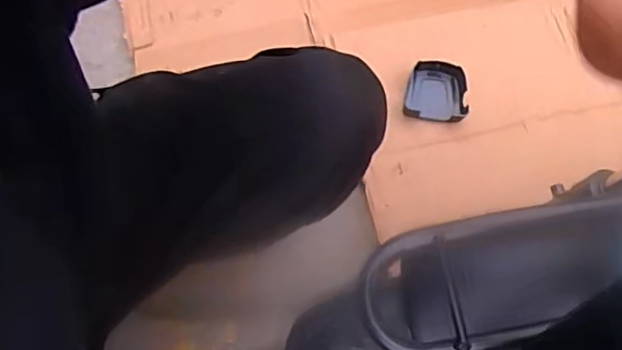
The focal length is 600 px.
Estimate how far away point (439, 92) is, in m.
0.855
